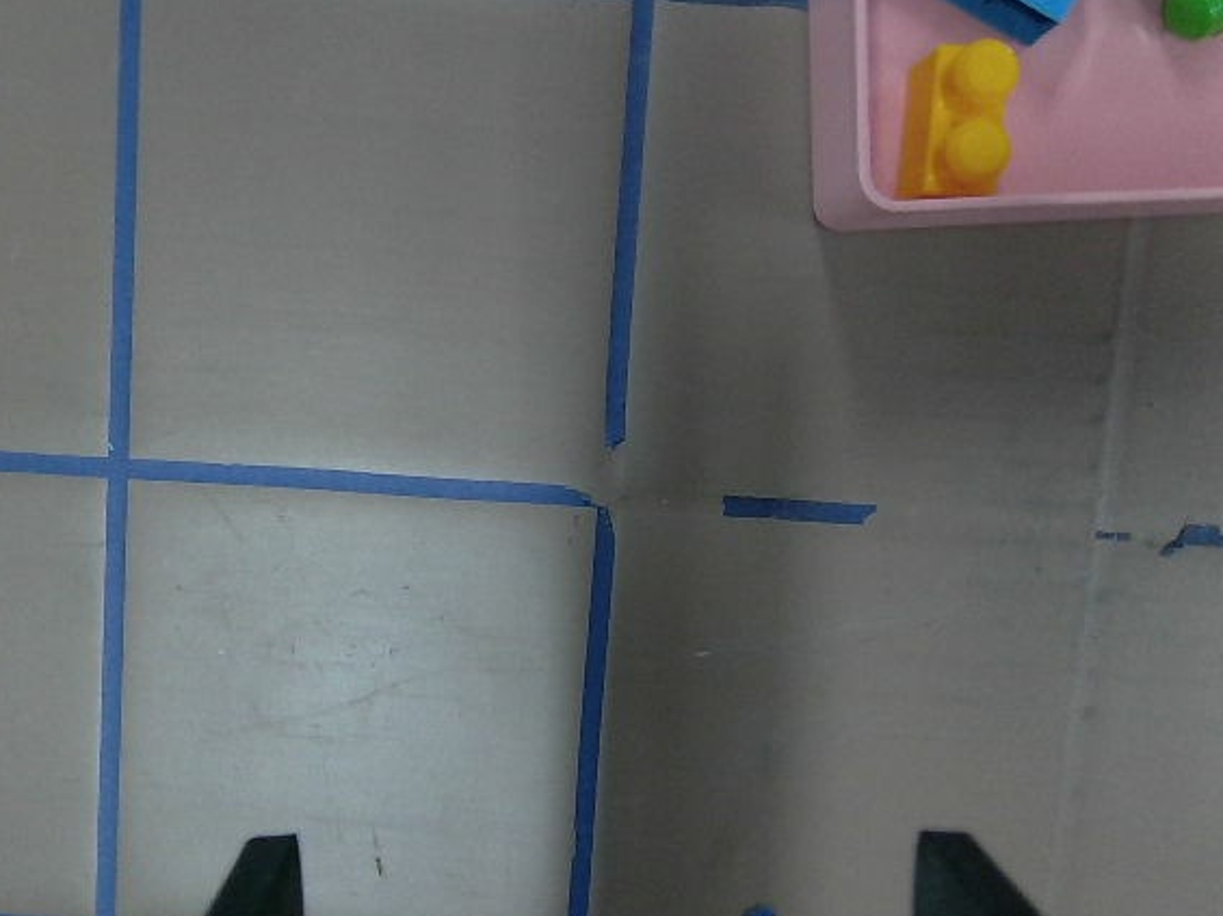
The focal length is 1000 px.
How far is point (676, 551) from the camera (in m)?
0.494
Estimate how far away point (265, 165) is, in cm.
47.9
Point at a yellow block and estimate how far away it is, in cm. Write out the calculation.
Position in the image: (955, 154)
Edge pixels: (907, 114), (1002, 122)
Span in the image = √((1002 − 907)² + (122 − 114)²) = 95 px
True span ≈ 4.2 cm
Distance = focal length × true span / span in the image = 1000 × 4.2 / 95 = 44.2 cm
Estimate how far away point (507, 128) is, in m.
0.475
